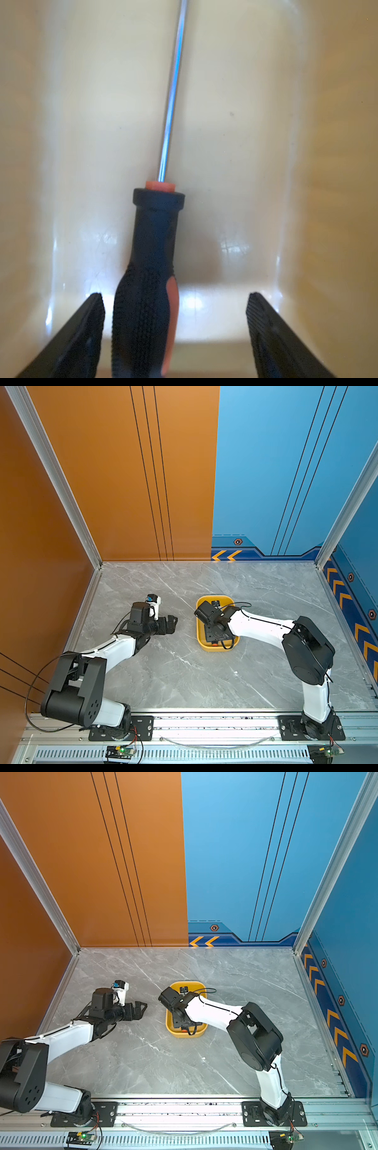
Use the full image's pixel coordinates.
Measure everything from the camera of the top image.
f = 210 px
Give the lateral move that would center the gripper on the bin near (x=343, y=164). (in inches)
Right 2.9 inches.
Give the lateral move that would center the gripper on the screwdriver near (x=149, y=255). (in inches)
Left 0.5 inches.
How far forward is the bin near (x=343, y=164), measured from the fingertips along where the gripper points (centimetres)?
2.7 centimetres.
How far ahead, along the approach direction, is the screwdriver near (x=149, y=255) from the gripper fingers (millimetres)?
10 millimetres.
